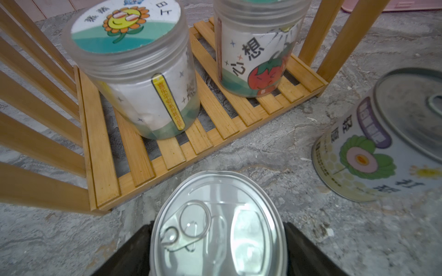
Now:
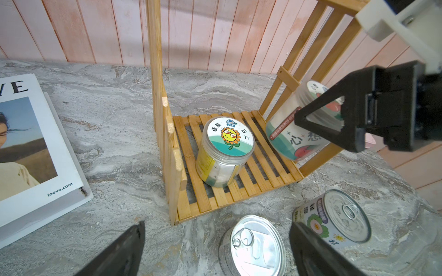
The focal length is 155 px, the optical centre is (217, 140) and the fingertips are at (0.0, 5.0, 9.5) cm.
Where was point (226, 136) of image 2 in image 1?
[115, 22]
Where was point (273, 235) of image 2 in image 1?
[256, 202]
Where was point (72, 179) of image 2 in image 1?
out of view
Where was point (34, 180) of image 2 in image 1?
out of view
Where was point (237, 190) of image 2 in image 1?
[201, 134]
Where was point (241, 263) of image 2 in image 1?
out of view
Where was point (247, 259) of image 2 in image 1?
[191, 269]
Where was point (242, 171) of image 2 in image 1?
[209, 102]
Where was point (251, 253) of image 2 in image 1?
[201, 253]
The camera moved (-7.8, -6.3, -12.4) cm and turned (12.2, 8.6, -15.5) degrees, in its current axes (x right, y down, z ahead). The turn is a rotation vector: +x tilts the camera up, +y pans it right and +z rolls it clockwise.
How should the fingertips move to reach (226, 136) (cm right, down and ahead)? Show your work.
In image 1: (115, 22)
Lens distortion: small
With the camera's turn undone = (115, 22) rotated by (-12.2, -8.6, 15.5) degrees = (128, 36)
Parallax in y = 36 − 136 = -100 px
Pixels from centre = 36 − 140 = -104 px
Depth = (focal length × move down − pixels from centre × move ahead) / parallax = (155 × (-6.3) − (-104) × (-12.4)) / (-100) = (-976.5 − 1289.6) / (-100) = -2266.1 / (-100) = 22.7 cm
Right of the camera = (x − centre x) × depth / focal length = (226 − 217) × 22.7 / 155 = 1.3 cm
Down from the camera = (y − centre y) × depth / focal length = (136 − 140) × 22.7 / 155 = -0.6 cm
Offset = (right, down, depth) − fingertips = (1.3, -0.6, 22.7) − (0.0, 5.0, 9.5) = (1.3, -5.6, 13.2) cm
Between the fingers? no
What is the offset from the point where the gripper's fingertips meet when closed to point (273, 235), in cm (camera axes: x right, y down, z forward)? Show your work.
In image 1: (256, 202)
Lens distortion: small
With the camera's turn undone = (256, 202) rotated by (-12.2, -8.6, 15.5) degrees = (211, 249)
Parallax in x = 211 − 273 = -62 px
Pixels from centre = 211 − 217 = -6 px
Depth = (focal length × move right − pixels from centre × move ahead) / parallax = (155 × (-7.8) − (-6) × (-12.4)) / (-62) = (-1209 − 74.4) / (-62) = -1283.4 / (-62) = 20.7 cm
Right of the camera ≈ 7.5 cm
Down from the camera ≈ 11.9 cm
Offset = (right, down, depth) − fingertips = (7.5, 11.9, 20.7) − (0.0, 5.0, 9.5) = (7.5, 6.9, 11.2) cm
Between the fingers? no
